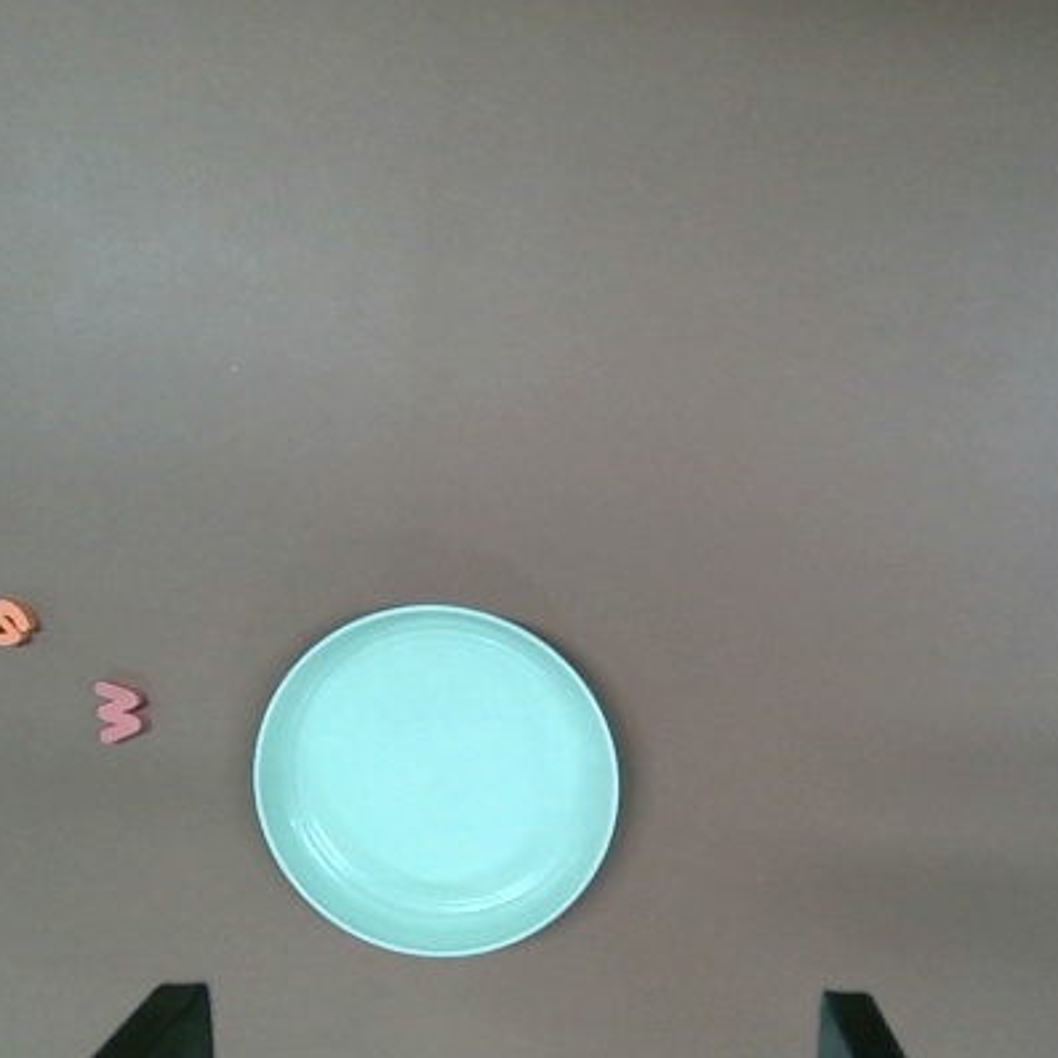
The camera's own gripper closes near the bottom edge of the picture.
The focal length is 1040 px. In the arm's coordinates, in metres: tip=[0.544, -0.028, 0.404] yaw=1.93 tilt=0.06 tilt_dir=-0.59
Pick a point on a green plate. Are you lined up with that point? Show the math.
Green plate: pixel (435, 776)
Spot straight below the gripper: (600, 636)
Gap right in the picture: about -0.095 m
Gap up in the picture: about -0.079 m
Picture right, in the arm's axes = (cos(yaw), sin(yaw)) = (cos(1.93), sin(1.93)) = (-0.352, 0.936)
Picture up, in the arm's axes = (-sin(yaw), cos(yaw)) = (-0.936, -0.352)
Move = gap right * picture right + gap up * picture up = -0.095 * (-0.352, 0.936) + (-0.079) * (-0.936, -0.352) = (0.107, -0.061) m
Goal = tip + move = (0.544, -0.028) + (0.107, -0.061) = (0.651, -0.089) m
Length of the move = sqrt(0.107^2 + (-0.061)^2) = 0.123 m
Lined up (within 0.02 m)? 0.123 >= 0.02, so no
